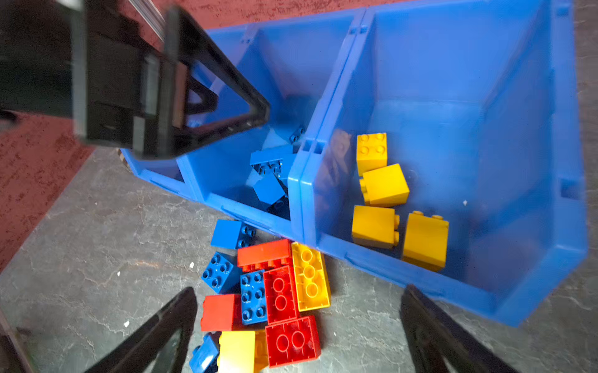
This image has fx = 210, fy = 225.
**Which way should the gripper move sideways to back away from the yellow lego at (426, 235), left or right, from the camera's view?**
left

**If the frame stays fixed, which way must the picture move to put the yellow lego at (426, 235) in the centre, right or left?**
left

